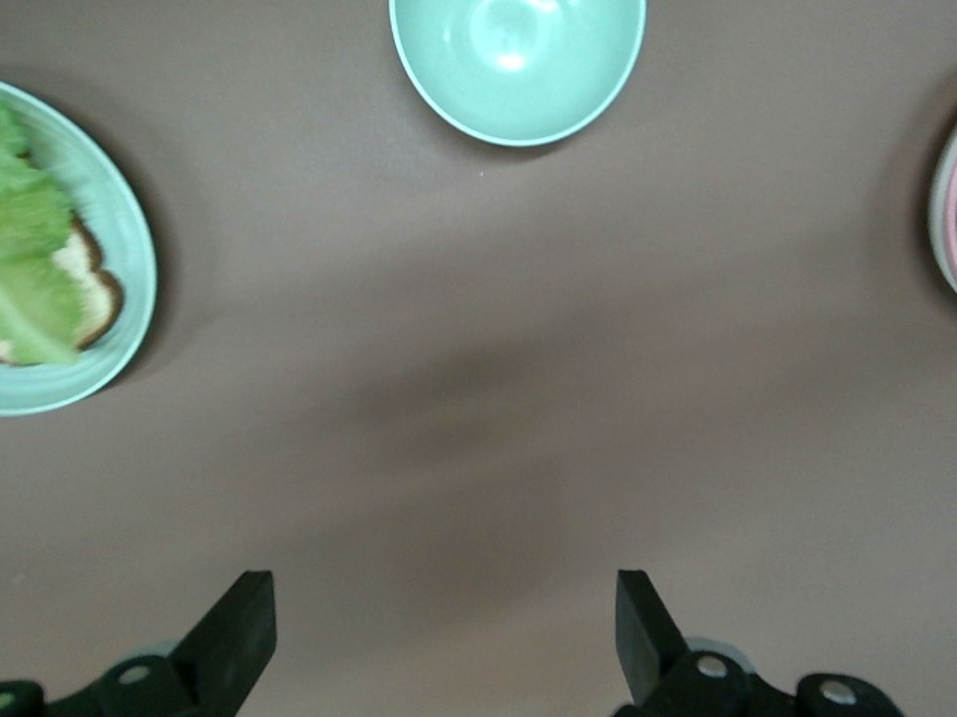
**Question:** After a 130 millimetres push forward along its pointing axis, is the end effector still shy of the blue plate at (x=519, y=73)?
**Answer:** yes

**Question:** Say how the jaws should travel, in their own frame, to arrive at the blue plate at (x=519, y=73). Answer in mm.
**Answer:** In the end effector's own frame, reaching the blue plate at (x=519, y=73) takes a move of 32 millimetres to the right, 222 millimetres up and 207 millimetres forward.

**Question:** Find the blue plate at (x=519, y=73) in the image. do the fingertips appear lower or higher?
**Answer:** In the image, the fingertips appear lower than the blue plate at (x=519, y=73).

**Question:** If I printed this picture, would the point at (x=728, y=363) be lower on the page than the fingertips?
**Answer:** No.

